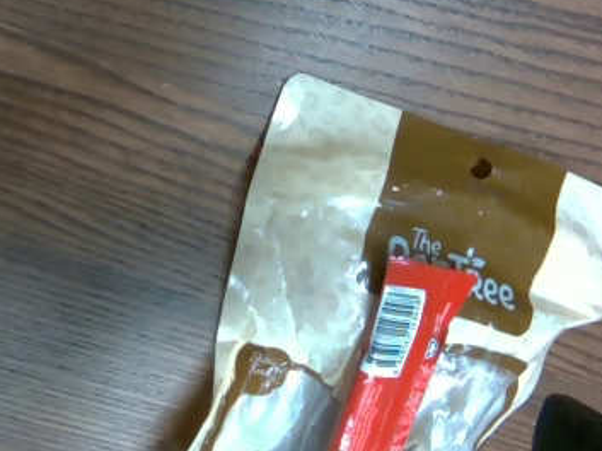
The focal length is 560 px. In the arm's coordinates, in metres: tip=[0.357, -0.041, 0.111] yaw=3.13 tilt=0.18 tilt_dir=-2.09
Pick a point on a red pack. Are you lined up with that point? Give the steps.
Red pack: at (423, 296)
Going straight down, the gripper lands at: (204, 223)
Error right in the image ≈ 0.071 m
Error up in the image ≈ -0.015 m
Image right, in the arm's axes = (cos(yaw), sin(yaw)) = (cos(3.13), sin(3.13)) = (-1.000, 0.012)
Image up, in the arm's axes = (-sin(yaw), cos(yaw)) = (-0.012, -1.000)
Move = error right × image right + error up × image up = 0.071 × (-1.000, 0.012) + (-0.015) × (-0.012, -1.000) = (-0.071, 0.016) m
New position = tip + move = (0.357, -0.041) + (-0.071, 0.016) = (0.286, -0.025) m
Length of the move = √((-0.071)² + 0.016²) = 0.073 m
Lined up (within 0.02 m)? 0.073 ≥ 0.02, so no
